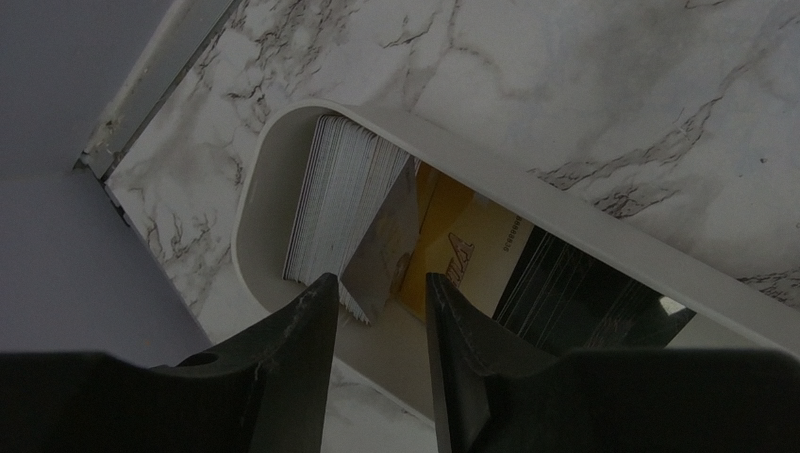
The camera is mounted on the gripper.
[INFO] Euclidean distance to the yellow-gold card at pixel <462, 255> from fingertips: 69 mm.
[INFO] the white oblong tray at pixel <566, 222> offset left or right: Right by 64 mm.
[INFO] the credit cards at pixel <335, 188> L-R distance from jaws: Left by 23 mm.
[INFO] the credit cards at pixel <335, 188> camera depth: 186 mm.
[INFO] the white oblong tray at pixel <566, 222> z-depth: 143 mm.
